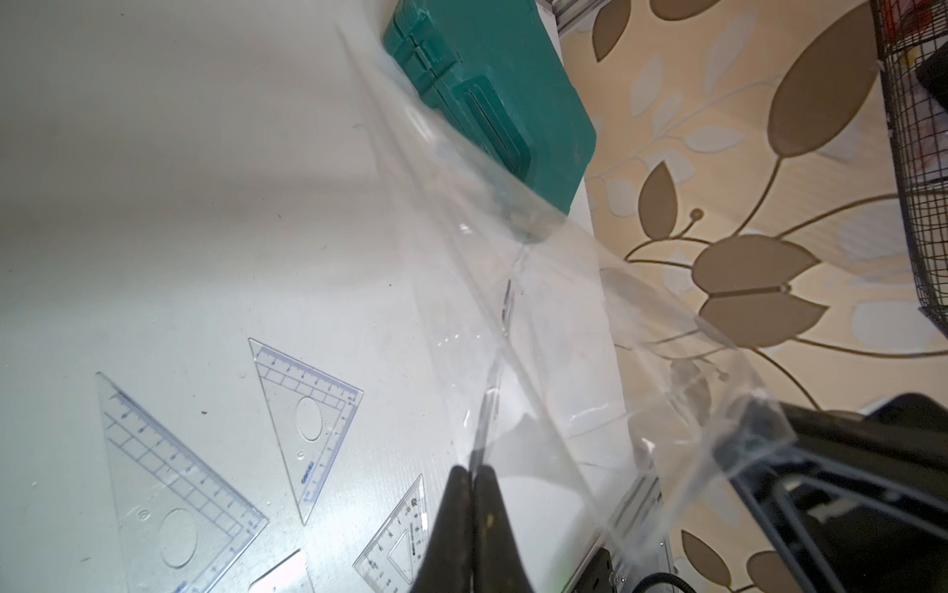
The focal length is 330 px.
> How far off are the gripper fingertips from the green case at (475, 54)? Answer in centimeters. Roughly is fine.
The fingertips are 32cm from the green case at (475, 54).
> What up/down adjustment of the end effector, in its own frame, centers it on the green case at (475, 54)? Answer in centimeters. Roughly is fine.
In the tool frame, the vertical correction needed to align with the green case at (475, 54) is 13cm up.
